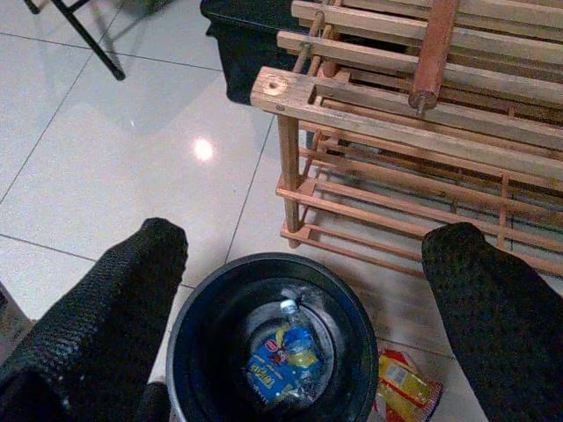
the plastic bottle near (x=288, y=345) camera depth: 0.630 metres
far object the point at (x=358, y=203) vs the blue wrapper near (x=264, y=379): the point at (x=358, y=203)
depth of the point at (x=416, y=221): 0.747 metres
